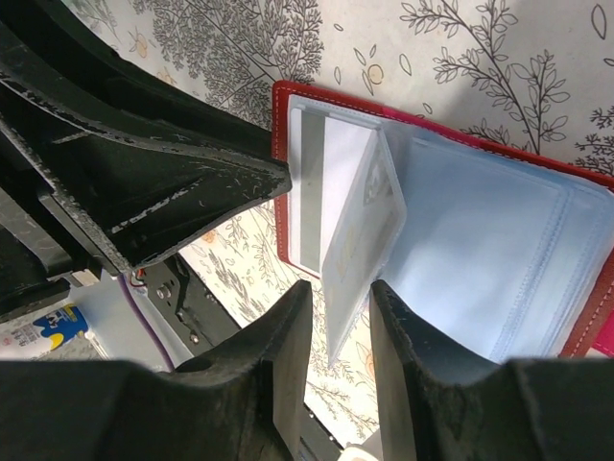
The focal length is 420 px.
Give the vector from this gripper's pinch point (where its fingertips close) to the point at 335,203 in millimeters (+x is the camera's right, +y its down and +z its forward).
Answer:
(1, -33, 46)

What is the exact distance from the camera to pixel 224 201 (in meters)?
0.191

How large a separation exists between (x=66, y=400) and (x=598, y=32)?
14.0 cm

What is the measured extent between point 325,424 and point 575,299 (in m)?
0.232

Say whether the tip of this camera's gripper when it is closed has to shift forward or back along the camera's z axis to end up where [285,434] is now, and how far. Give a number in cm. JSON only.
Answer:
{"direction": "back", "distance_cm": 6.4}

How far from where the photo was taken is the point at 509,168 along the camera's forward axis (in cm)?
13.3

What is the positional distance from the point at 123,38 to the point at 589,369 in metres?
0.322

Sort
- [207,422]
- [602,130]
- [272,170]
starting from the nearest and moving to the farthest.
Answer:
[207,422], [602,130], [272,170]

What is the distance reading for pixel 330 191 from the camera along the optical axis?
19.3 cm

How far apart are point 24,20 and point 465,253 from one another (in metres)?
0.181

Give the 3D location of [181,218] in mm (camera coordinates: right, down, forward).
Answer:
(-55, -5, 190)

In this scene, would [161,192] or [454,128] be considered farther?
[161,192]

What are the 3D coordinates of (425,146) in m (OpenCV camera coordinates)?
(0.044, -0.031, 0.151)

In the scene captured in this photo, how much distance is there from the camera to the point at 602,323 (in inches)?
5.15

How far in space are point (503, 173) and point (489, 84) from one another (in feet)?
0.097

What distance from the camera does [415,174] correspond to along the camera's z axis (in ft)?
0.506

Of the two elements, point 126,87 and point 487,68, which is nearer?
point 487,68

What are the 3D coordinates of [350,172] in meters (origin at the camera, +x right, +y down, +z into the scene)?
(0.019, -0.025, 0.181)

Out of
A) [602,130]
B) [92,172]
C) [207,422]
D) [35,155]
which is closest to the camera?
[207,422]

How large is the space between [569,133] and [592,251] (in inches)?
1.47

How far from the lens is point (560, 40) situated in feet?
0.374

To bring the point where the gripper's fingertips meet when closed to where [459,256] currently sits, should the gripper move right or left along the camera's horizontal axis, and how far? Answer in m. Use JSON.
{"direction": "right", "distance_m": 0.045}

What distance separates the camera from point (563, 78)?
117 mm

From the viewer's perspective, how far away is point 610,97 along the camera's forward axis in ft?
0.363

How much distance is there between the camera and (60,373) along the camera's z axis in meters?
0.035

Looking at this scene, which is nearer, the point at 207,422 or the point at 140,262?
the point at 207,422

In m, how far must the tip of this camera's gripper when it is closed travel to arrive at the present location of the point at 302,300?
0.032
